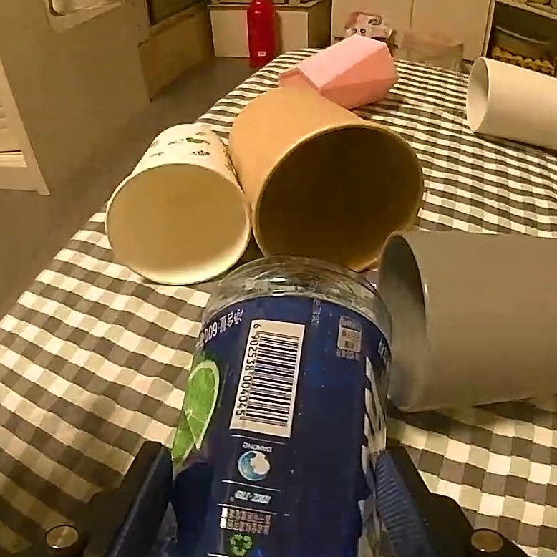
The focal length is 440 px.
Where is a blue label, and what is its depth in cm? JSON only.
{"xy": [272, 521], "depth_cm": 9.8}
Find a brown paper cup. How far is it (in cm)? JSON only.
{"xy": [328, 179], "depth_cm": 24.6}
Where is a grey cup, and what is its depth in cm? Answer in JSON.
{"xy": [495, 318], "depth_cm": 13.5}
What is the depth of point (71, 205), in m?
1.119
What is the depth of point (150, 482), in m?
0.094
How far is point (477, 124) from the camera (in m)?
0.332
